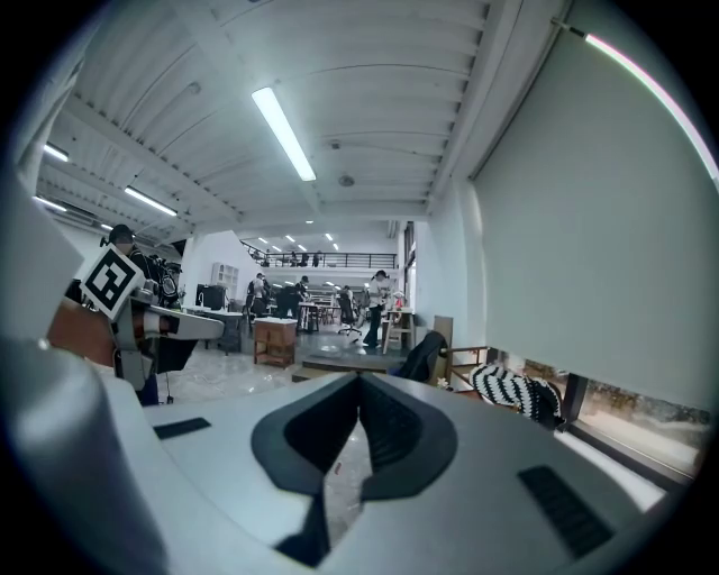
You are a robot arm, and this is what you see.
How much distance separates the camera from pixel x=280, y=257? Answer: 479.1 cm.
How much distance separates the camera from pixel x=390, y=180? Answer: 221.2 cm.
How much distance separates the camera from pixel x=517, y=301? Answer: 100.8 cm.
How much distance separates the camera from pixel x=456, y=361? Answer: 158.1 cm.
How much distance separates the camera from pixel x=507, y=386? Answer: 53.2 cm.
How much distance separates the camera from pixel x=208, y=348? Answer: 258.5 cm.
